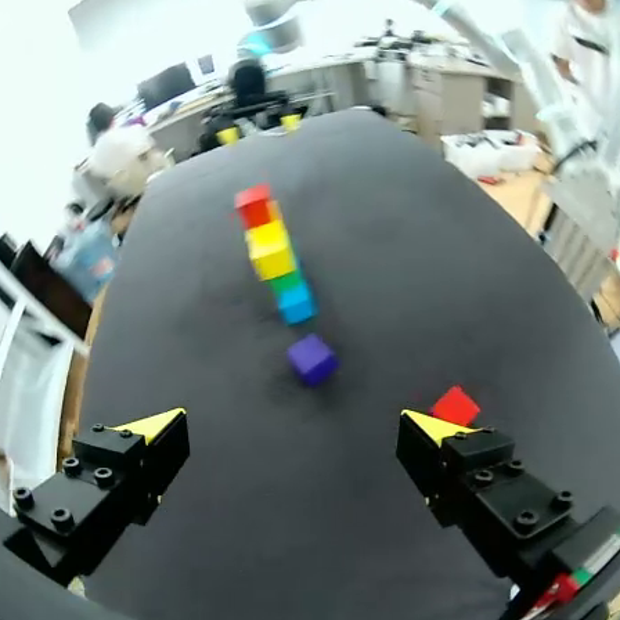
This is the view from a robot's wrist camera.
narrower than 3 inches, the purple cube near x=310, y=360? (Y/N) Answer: Y.
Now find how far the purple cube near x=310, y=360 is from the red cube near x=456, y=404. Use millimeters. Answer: The segment joining the red cube near x=456, y=404 and the purple cube near x=310, y=360 has a length of 130 millimeters.
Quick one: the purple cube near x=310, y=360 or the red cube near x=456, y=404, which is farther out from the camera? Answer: Of the red cube near x=456, y=404 and the purple cube near x=310, y=360, the more distant from the viewpoint is the purple cube.
